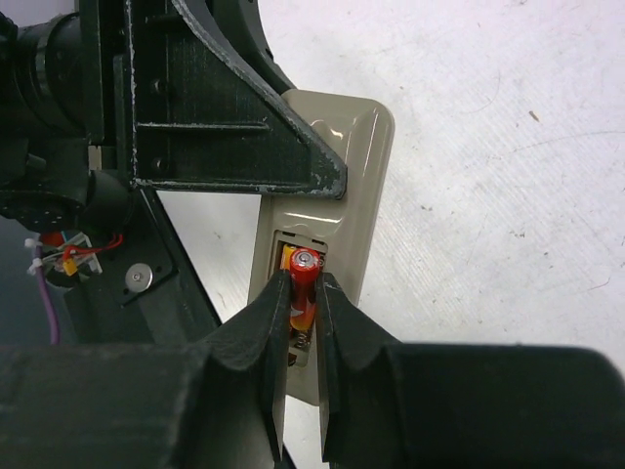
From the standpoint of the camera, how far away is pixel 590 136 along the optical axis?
33.3 centimetres

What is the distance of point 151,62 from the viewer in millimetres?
144

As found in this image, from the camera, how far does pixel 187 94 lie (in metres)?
0.15

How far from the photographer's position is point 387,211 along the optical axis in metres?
0.35

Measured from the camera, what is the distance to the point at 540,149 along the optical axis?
1.112 feet

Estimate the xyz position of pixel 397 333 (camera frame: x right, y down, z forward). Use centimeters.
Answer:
(7.4, 8.5, 32.6)

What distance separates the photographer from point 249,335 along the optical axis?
8.5 centimetres

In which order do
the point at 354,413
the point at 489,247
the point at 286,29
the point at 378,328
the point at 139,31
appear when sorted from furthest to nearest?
the point at 286,29 → the point at 489,247 → the point at 139,31 → the point at 378,328 → the point at 354,413

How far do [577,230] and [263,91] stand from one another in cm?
30.4

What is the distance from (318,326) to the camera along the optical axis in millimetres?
123

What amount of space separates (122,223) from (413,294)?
0.29 m

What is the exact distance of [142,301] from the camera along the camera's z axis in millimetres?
378

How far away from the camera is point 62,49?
0.541ft

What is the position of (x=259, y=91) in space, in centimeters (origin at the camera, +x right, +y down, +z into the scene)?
(-1.8, -5.0, 13.6)

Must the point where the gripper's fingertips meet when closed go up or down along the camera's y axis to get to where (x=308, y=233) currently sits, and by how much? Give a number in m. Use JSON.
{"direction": "up", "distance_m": 0.019}

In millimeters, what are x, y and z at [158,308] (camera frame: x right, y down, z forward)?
(-148, 73, 373)

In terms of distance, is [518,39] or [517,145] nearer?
[517,145]

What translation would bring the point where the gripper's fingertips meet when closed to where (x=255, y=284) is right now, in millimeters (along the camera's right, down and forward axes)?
(-21, 3, 15)

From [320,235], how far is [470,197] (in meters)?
0.24

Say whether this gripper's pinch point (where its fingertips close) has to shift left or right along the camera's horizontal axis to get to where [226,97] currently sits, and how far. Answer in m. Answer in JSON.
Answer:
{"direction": "left", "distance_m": 0.029}

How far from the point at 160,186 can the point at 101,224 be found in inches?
10.21

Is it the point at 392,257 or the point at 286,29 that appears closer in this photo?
the point at 392,257

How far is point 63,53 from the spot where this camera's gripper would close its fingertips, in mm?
143

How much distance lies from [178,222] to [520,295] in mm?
324

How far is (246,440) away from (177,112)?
128 millimetres

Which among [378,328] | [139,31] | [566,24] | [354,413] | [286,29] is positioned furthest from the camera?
[286,29]
